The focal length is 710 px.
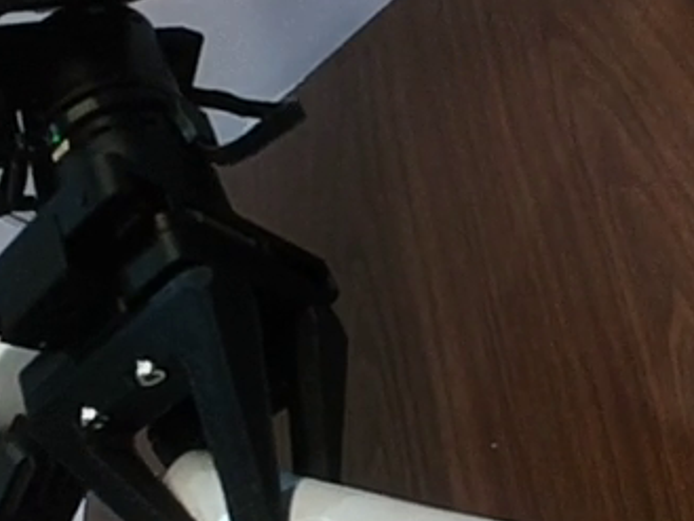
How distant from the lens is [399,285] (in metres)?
0.43

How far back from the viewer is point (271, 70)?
2.320 feet

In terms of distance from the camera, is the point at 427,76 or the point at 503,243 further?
the point at 427,76

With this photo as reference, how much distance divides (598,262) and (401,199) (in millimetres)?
170

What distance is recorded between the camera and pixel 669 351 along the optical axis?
28.1cm

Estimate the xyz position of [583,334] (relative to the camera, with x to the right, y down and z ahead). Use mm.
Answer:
(111, 34, 320)

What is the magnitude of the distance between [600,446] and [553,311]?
0.08 meters

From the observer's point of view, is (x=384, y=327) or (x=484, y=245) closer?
(x=484, y=245)

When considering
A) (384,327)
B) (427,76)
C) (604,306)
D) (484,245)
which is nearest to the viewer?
(604,306)

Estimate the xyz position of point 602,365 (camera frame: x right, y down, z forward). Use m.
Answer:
(0.115, 0.047, 0.304)

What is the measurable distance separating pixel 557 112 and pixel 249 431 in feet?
1.02

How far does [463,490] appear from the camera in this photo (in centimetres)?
33.4

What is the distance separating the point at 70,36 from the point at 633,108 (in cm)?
27.9

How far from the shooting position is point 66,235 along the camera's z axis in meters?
0.15

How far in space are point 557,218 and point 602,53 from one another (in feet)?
0.36

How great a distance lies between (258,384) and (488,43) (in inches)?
15.21

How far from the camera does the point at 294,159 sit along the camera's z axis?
610 millimetres

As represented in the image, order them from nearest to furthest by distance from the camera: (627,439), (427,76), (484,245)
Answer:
(627,439) < (484,245) < (427,76)

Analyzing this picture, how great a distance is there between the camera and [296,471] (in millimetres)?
176

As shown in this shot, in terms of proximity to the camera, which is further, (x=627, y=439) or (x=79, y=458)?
(x=627, y=439)

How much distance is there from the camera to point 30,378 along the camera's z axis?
0.17 m

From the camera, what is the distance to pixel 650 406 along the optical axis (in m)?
0.28

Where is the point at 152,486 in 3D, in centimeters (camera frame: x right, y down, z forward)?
(-4.7, 5.3, 15.9)
